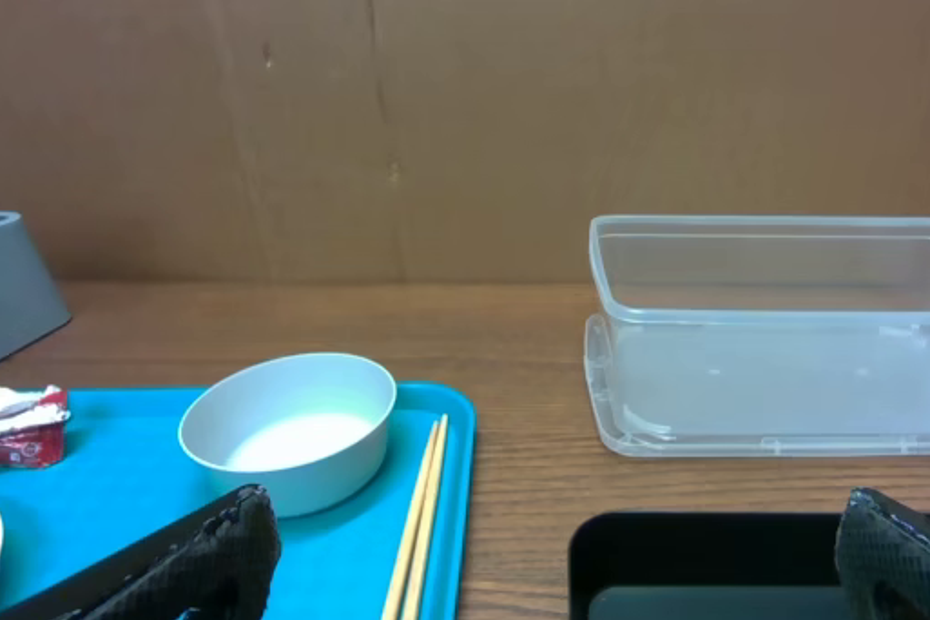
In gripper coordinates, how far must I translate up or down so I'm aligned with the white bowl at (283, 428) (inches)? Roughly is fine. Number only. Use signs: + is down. 7
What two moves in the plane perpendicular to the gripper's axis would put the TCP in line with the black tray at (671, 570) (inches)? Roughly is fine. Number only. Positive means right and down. [2, 7]
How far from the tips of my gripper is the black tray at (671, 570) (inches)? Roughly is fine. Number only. 9
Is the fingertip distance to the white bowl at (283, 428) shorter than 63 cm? Yep
